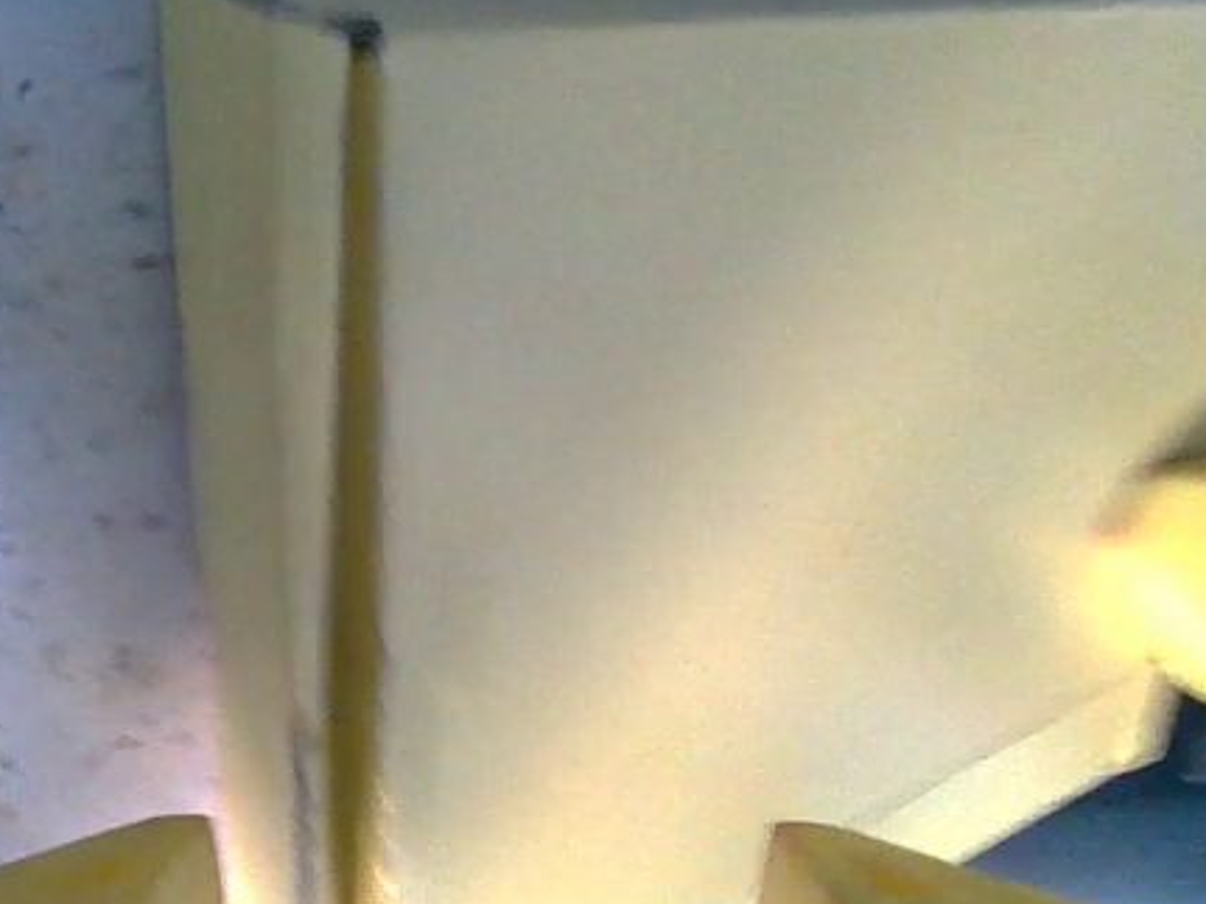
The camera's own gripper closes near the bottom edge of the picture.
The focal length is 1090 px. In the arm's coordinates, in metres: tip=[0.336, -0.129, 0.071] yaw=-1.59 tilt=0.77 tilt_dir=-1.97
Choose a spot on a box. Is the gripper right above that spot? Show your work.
Box: at (686, 348)
Spot straight below the gripper: (284, 667)
Gap right in the picture ≈ 0.048 m
Gap up in the picture ≈ 0.021 m
Picture right, in the arm's axes = (cos(yaw), sin(yaw)) = (cos(-1.59), sin(-1.59)) = (-0.019, -1.000)
Picture up, in the arm's axes = (-sin(yaw), cos(yaw)) = (1.000, -0.019)
Move = gap right × picture right + gap up × picture up = 0.048 × (-0.019, -1.000) + 0.021 × (1.000, -0.019) = (0.020, -0.048) m
New position = tip + move = (0.336, -0.129) + (0.020, -0.048) = (0.356, -0.177) m
Distance to move = √(0.020² + (-0.048)²) = 0.052 m
Lined up (within 0.02 m)? 0.052 ≥ 0.02, so no
